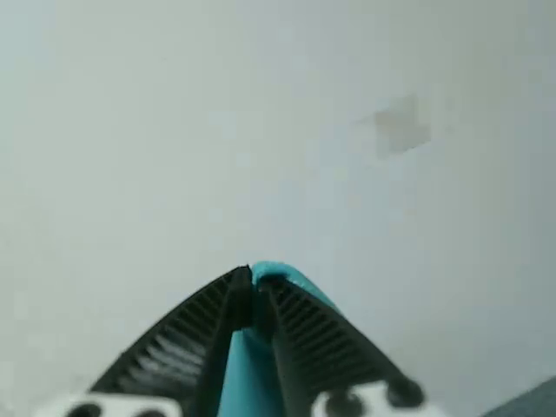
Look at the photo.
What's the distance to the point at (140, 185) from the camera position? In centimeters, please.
roughly 37.3cm
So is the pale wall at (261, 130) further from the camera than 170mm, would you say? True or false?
true
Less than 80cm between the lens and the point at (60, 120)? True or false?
true
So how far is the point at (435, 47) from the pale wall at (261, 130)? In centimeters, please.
roughly 19.0cm
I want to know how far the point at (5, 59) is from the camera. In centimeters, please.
roughly 35.2cm
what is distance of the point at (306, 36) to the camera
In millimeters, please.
roughly 373mm
